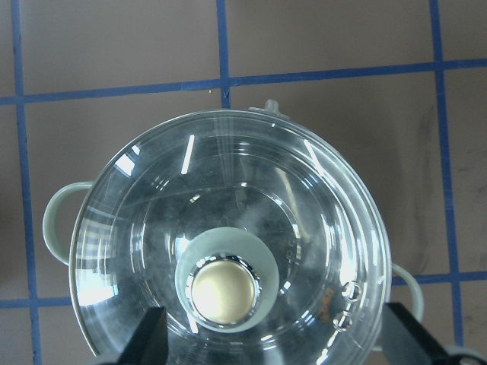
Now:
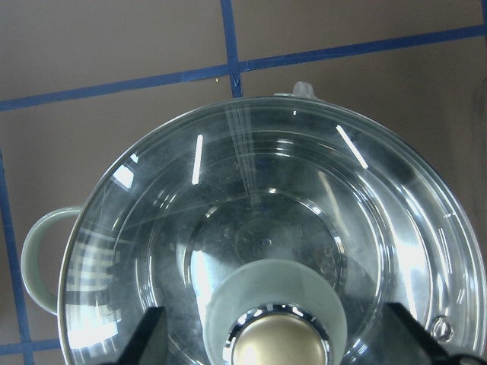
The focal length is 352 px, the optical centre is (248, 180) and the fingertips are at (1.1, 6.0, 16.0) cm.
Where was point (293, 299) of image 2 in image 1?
[241, 254]
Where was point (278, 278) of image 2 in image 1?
[232, 239]
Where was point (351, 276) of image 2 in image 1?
[303, 259]
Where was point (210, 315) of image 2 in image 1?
[181, 265]
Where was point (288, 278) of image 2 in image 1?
[239, 240]
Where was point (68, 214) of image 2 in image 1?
[82, 188]
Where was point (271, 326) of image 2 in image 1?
[222, 268]
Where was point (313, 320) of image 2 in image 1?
[253, 271]
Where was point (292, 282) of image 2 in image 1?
[242, 243]
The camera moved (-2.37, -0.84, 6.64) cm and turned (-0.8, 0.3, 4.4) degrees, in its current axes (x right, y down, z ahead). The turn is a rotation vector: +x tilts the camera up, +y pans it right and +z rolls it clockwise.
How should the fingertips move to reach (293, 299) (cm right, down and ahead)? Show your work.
In image 1: (241, 254)
Lens distortion: small
Corrected for the turn = (241, 254) rotated by (0.8, -0.3, -4.4) degrees = (245, 249)
Parallax in y = 249 - 299 = -50 px
Pixels from centre = 249 - 180 = 69 px
Depth = (focal length * move down - pixels from centre * move ahead) / parallax = (352 * (-0.84) - 69 * 6.64) / (-50) = (-295.68 - 458.16) / (-50) = -753.84 / (-50) = 15.1 cm
Right of the camera = (x - centre x) * depth / focal length = (293 - 248) * 15.1 / 352 = 1.9 cm
Down from the camera = (y - centre y) * depth / focal length = (299 - 180) * 15.1 / 352 = 5.1 cm
From the fingertips = (right, down, depth) - fingertips = (1.9, 5.1, 15.1) - (1.1, 6.0, 16.0) = (0.8, -0.9, -0.9) cm
Between the fingers? yes
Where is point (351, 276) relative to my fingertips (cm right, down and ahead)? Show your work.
In image 1: (303, 259)
Lens distortion: small
Corrected for the turn = (303, 259) rotated by (0.8, -0.3, -4.4) degrees = (307, 249)
Parallax in x = 307 - 351 = -44 px
Pixels from centre = 307 - 248 = 59 px
Depth = (focal length * move right - pixels from centre * move ahead) / parallax = (352 * (-2.37) - 59 * 6.64) / (-44) = (-834.24 - 391.76) / (-44) = -1226 / (-44) = 27.9 cm
Right of the camera = (x - centre x) * depth / focal length = (351 - 248) * 27.9 / 352 = 8.2 cm
Down from the camera = (y - centre y) * depth / focal length = (276 - 180) * 27.9 / 352 = 7.6 cm
From the fingertips = (right, down, depth) - fingertips = (8.2, 7.6, 27.9) - (1.1, 6.0, 16.0) = (7.1, 1.6, 11.9) cm
Between the fingers? no
